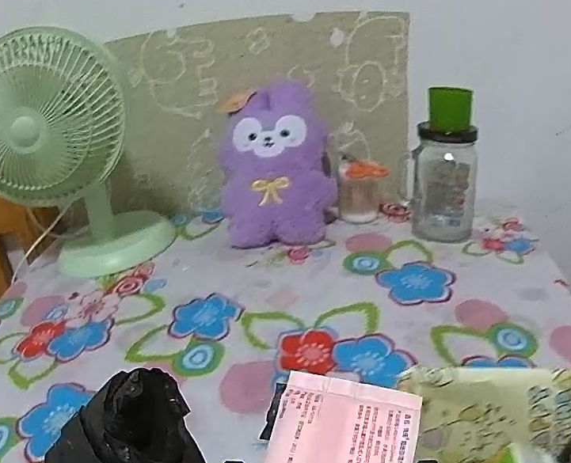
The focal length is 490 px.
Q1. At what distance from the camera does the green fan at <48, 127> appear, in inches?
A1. 19

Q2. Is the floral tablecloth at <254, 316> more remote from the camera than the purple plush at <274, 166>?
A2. no

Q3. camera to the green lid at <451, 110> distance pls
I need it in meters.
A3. 0.52

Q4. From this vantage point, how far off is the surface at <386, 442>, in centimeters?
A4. 11

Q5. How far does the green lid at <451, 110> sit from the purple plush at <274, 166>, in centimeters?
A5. 22

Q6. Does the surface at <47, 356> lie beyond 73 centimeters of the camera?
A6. no

